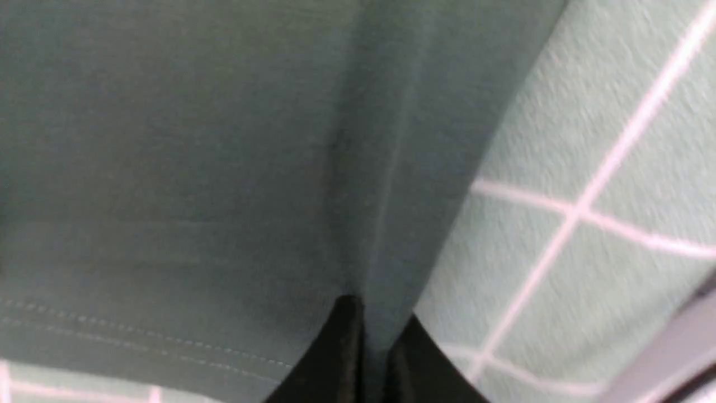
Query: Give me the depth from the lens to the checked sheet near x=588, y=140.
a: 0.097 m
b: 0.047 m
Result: a
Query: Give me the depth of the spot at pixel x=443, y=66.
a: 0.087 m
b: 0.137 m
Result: a
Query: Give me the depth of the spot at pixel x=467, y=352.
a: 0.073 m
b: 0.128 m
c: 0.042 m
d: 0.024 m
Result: b
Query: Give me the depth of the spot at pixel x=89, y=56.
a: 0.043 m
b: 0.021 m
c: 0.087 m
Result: c
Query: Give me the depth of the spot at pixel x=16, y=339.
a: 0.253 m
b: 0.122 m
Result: b
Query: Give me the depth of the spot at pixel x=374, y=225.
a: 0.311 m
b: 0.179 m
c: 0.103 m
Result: c
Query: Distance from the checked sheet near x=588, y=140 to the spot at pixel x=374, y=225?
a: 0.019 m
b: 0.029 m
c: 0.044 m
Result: c
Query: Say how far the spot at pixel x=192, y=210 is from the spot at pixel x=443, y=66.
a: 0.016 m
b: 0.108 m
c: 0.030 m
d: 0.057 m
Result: d
